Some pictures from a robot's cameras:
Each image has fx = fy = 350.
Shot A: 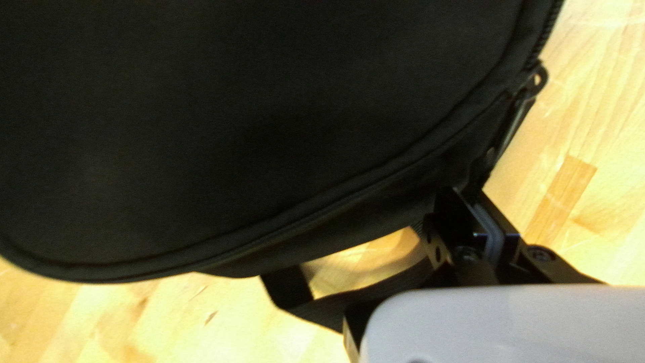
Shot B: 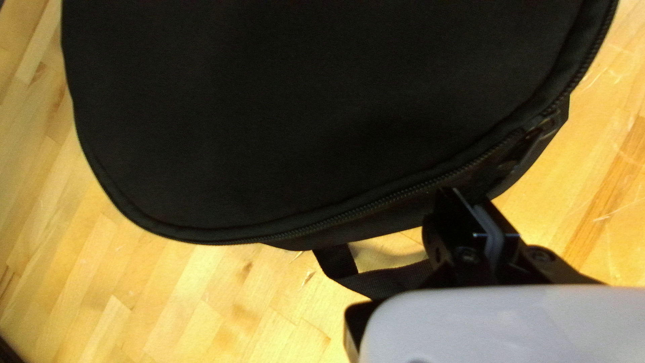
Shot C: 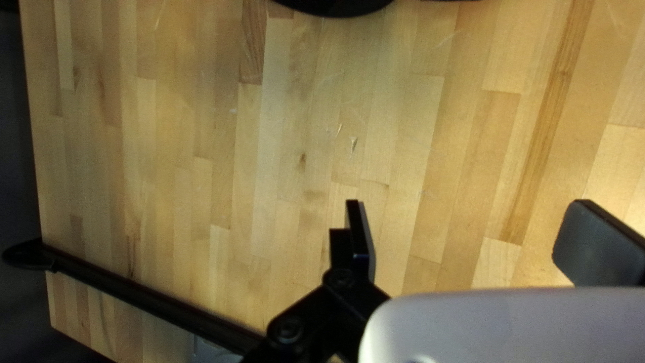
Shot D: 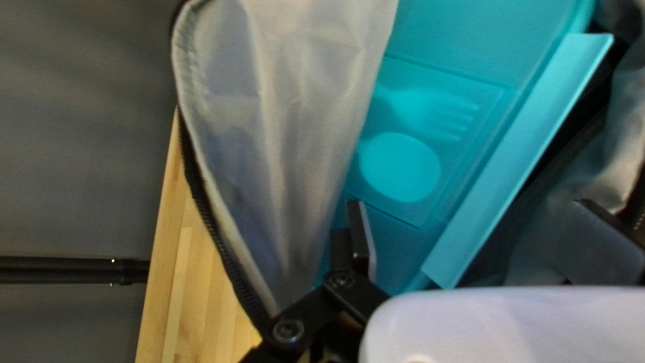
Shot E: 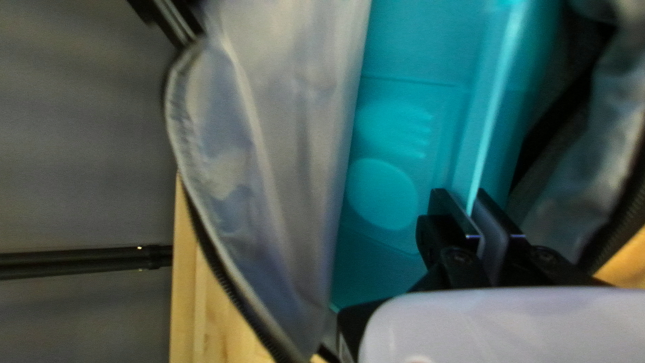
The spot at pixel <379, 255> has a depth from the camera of 191 mm.
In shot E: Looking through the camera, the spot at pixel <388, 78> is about 181 mm away.
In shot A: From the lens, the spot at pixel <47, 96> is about 131 mm away.
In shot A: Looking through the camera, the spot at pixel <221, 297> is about 240 mm away.
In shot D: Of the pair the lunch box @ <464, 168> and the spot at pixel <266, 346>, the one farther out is the lunch box @ <464, 168>.
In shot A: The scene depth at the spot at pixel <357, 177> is 132 mm.
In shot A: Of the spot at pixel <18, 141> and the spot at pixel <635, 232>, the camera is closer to the spot at pixel <18, 141>.
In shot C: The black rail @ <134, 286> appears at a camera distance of 473 mm.
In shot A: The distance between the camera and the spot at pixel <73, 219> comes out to 143 mm.
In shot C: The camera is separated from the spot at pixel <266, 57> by 338 mm.
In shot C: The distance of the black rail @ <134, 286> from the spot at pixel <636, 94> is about 553 mm.
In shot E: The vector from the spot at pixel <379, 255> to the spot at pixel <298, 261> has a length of 46 mm.
